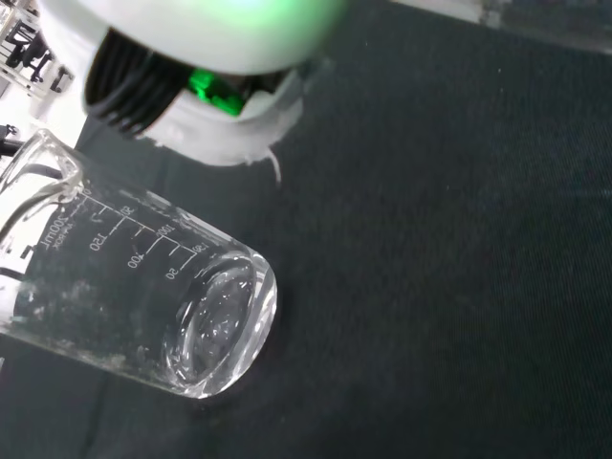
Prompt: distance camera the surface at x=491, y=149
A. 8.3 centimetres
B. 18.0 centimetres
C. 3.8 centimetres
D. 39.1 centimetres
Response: B

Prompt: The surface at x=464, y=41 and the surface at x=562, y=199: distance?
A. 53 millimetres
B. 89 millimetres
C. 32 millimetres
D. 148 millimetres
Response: B

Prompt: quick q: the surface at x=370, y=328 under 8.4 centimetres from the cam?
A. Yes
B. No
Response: B

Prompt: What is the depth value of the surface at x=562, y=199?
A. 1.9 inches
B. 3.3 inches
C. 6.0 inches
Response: C

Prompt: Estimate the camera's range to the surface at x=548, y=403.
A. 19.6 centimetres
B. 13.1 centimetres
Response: B

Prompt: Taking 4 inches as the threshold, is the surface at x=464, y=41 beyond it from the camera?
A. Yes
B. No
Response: A

